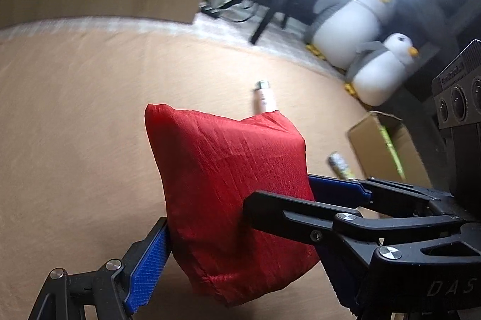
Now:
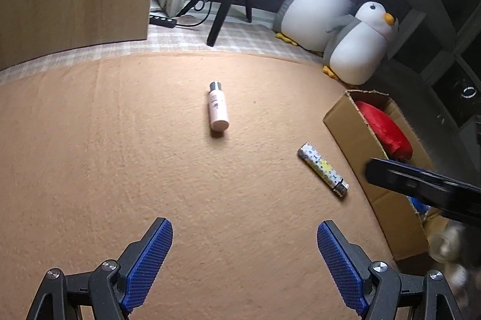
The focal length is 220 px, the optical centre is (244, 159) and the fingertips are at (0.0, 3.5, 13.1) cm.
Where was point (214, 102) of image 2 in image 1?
[263, 101]
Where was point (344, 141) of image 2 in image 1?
[364, 154]
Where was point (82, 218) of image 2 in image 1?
[126, 195]
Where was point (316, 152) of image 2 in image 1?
[343, 161]
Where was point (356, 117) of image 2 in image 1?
[378, 135]
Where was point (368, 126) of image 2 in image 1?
[388, 145]
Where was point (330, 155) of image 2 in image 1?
[351, 165]
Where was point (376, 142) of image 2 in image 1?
[394, 160]
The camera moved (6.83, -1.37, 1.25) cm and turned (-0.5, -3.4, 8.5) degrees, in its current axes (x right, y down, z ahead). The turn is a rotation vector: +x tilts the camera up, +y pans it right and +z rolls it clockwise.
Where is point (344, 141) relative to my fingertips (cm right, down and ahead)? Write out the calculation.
Same point in image 1: (364, 154)
Lens distortion: too large to triangulate
Depth ≈ 31.8 cm
Right of the camera ≈ 15.6 cm
Down from the camera ≈ -3.0 cm
Offset = (right, down, depth) - fingertips = (15.6, -3.0, 31.8) - (0.0, 3.5, 13.1) = (15.6, -6.5, 18.7) cm
Between the fingers? no
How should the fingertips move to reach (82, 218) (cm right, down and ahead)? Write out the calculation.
Same point in image 1: (126, 195)
Lens distortion: too large to triangulate
Depth ≈ 16.1 cm
Right of the camera ≈ -15.4 cm
Down from the camera ≈ 5.6 cm
Offset = (right, down, depth) - fingertips = (-15.4, 5.6, 16.1) - (0.0, 3.5, 13.1) = (-15.4, 2.1, 3.0) cm
Between the fingers? no
